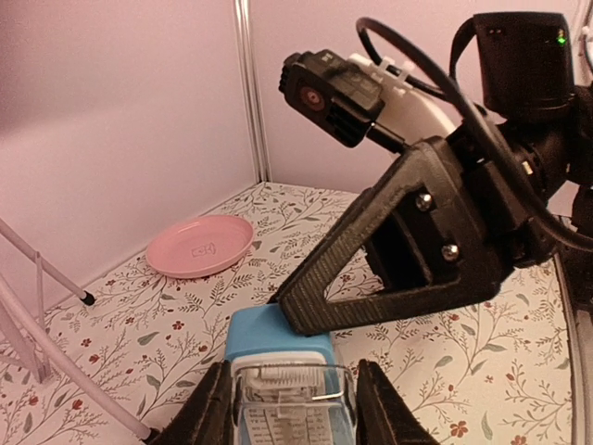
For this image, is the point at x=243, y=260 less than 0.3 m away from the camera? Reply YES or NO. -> NO
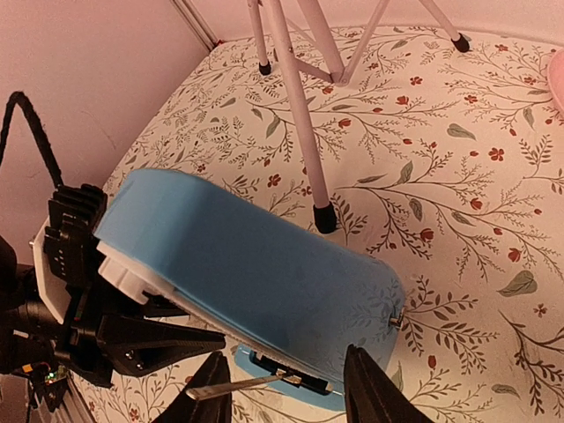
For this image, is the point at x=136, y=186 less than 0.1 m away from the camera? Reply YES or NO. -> YES
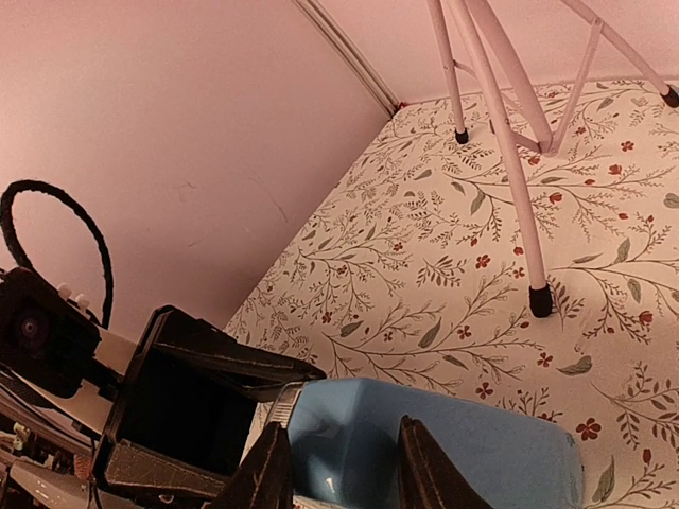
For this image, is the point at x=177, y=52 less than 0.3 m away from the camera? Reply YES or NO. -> NO
